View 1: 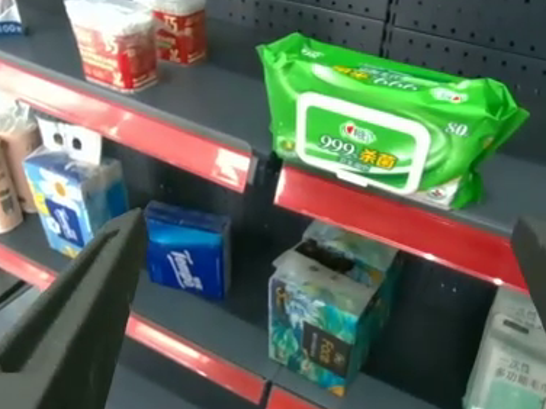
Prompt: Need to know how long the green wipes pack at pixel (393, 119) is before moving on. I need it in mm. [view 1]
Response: 193 millimetres

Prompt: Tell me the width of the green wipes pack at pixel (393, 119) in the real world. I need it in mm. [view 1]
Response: 104 millimetres

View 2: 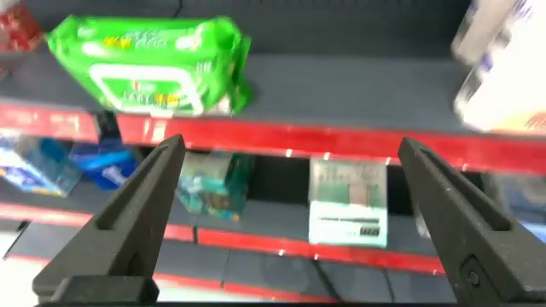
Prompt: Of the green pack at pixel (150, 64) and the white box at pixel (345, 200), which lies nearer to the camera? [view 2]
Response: the green pack

